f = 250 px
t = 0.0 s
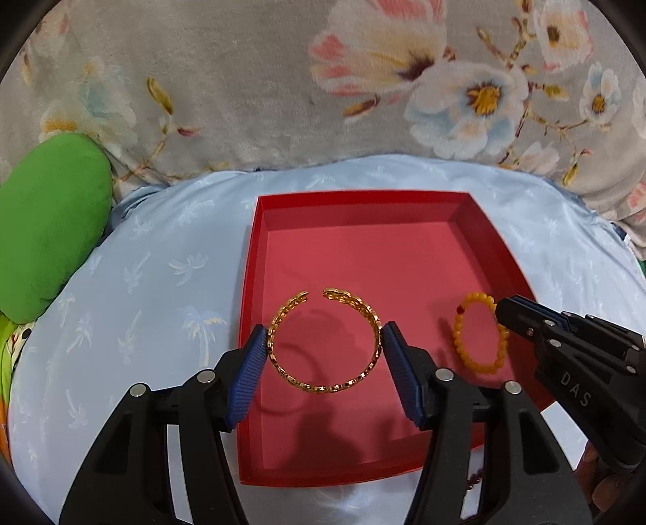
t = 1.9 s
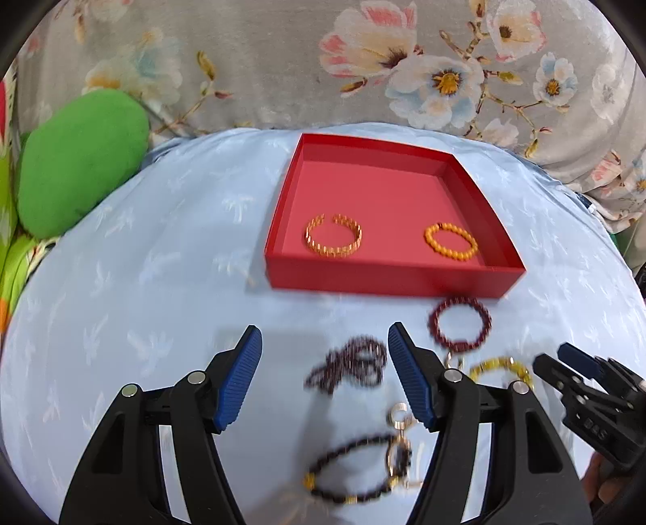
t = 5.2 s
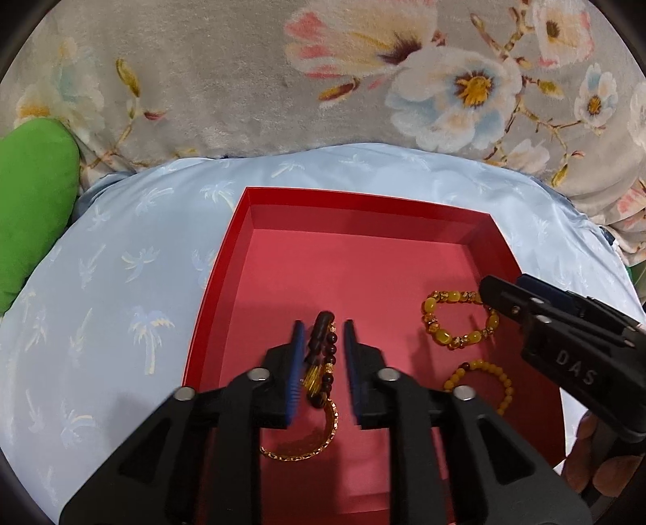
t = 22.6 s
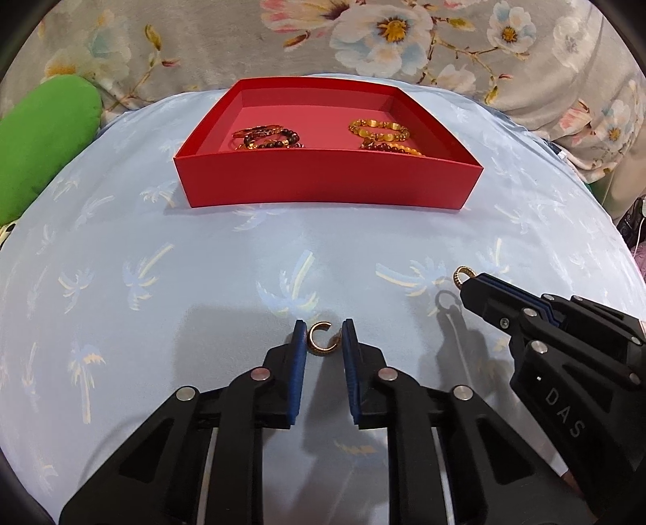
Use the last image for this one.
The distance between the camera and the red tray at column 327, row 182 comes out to 0.171 meters.
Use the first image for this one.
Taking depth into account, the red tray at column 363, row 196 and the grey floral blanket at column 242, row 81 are 0.222 meters apart.
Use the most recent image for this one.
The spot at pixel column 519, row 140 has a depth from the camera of 0.384 meters.
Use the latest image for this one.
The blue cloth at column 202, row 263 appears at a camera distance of 0.147 meters.
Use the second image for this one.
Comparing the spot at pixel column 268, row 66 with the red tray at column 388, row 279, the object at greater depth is the spot at pixel column 268, row 66.
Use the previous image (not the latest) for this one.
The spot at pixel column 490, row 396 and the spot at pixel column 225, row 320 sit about 0.212 meters from each other.
